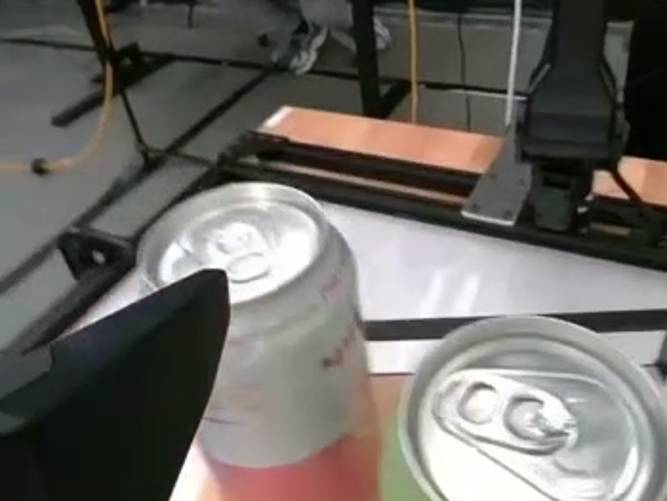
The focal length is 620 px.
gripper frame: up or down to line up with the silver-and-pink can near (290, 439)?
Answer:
down
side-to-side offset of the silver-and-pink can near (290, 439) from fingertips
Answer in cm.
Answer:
4.0 to the left
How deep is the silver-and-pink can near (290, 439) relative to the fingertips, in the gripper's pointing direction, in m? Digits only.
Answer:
0.051
